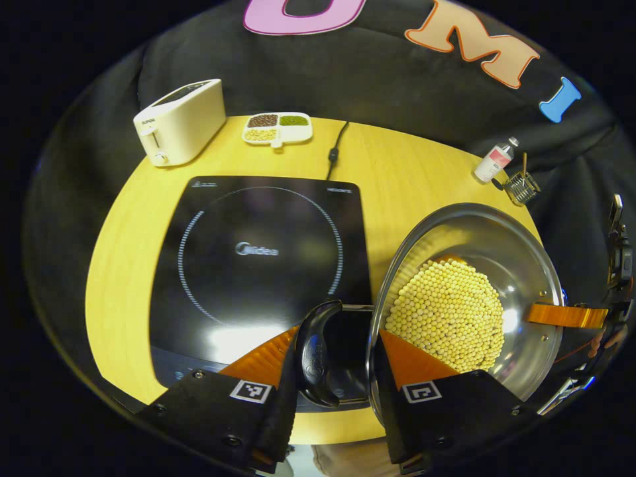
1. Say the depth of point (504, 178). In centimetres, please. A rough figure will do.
49 centimetres
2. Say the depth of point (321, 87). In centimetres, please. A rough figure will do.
38 centimetres
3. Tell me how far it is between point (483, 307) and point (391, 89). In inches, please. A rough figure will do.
21 inches
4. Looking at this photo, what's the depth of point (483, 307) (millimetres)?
193 millimetres
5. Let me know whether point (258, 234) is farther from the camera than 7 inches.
Yes
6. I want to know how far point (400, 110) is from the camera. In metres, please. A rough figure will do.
0.41 metres
